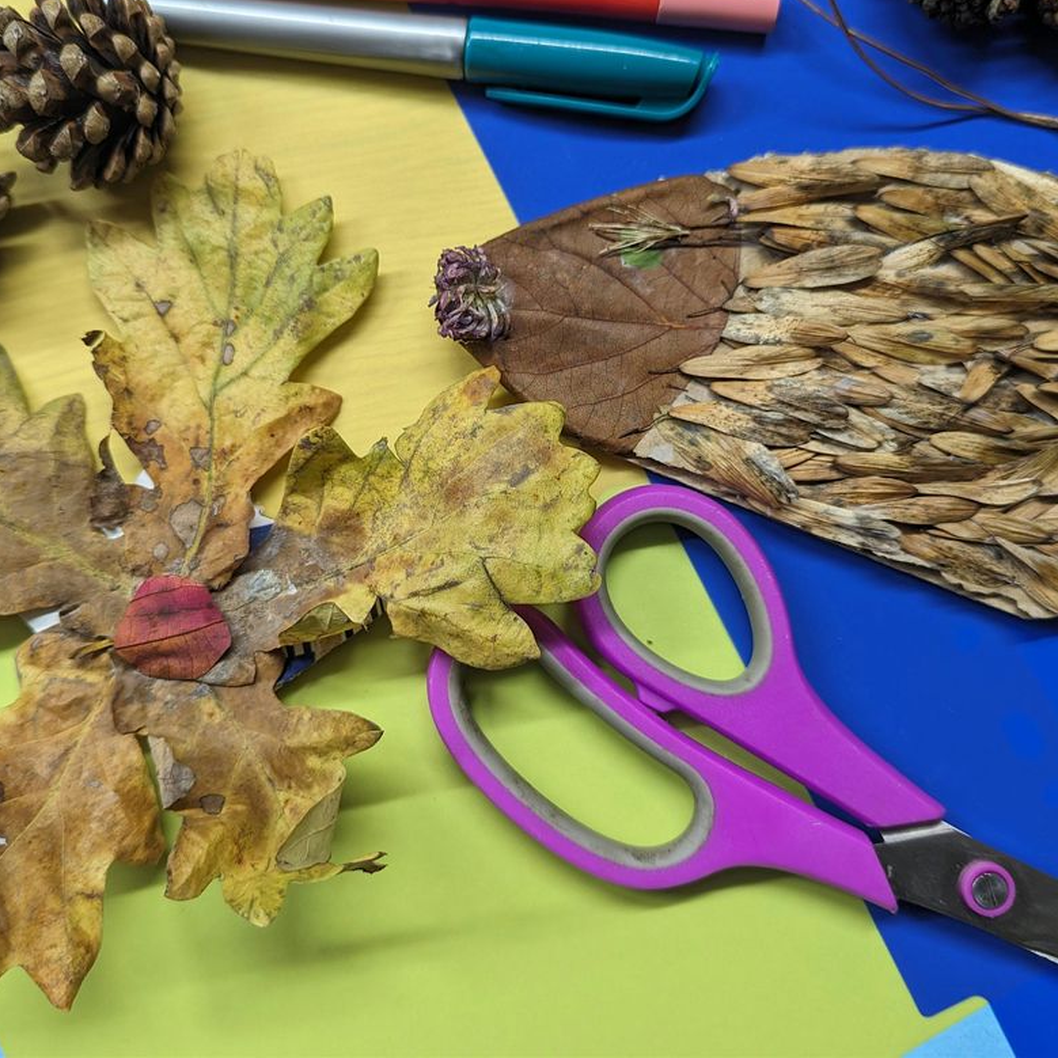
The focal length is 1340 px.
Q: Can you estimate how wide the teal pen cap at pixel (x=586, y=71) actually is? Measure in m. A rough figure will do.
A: 0.02 meters
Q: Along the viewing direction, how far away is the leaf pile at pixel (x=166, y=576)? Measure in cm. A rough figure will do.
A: 29 centimeters
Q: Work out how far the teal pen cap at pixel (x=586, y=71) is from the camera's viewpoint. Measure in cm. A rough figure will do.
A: 32 centimeters
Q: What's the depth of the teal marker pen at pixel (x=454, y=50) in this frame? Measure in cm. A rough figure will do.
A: 32 centimeters
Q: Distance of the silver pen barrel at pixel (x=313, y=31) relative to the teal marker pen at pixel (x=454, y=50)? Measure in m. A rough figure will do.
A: 0.03 meters
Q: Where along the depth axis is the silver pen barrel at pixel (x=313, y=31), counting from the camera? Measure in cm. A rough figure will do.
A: 32 centimeters
